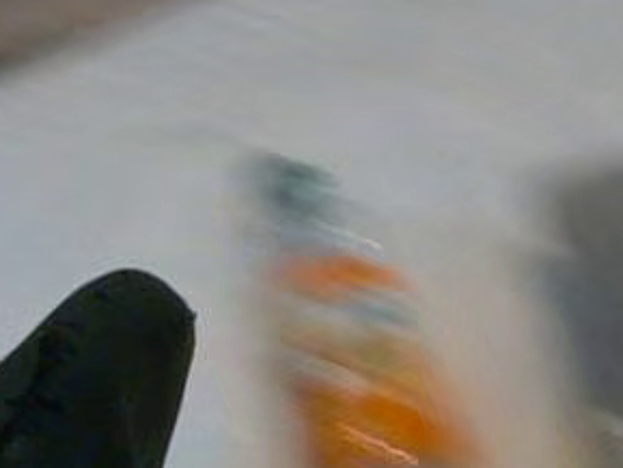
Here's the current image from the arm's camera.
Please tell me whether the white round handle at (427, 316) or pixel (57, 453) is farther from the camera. I can't spot any white round handle.
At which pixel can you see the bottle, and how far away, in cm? (352, 376), 28.7 centimetres
